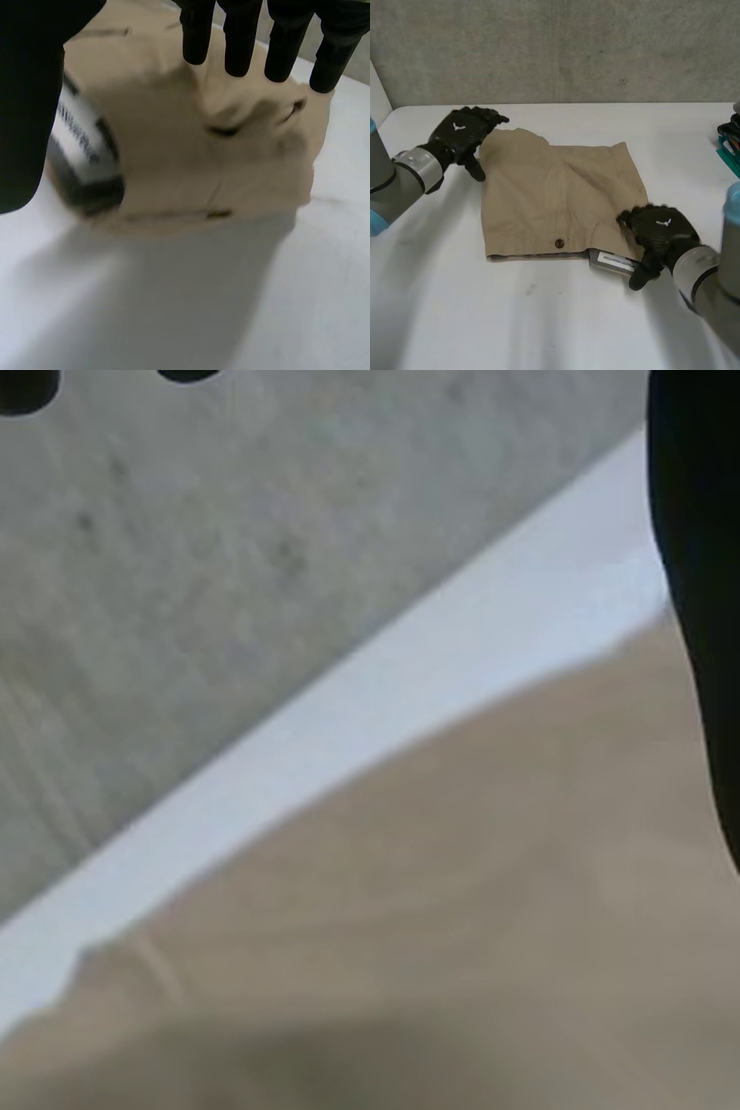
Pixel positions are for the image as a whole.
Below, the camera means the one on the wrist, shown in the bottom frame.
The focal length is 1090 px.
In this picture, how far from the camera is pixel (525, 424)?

83.3 centimeters.

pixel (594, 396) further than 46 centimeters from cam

Yes.

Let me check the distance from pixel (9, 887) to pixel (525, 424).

51.7 centimeters.

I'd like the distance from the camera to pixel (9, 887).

54.2 centimeters.

